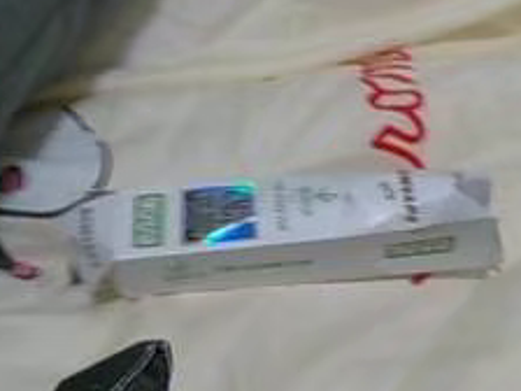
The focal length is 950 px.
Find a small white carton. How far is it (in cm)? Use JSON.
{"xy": [284, 231], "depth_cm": 31.2}
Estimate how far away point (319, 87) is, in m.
0.395
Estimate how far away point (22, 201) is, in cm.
34.5
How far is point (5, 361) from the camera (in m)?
0.314
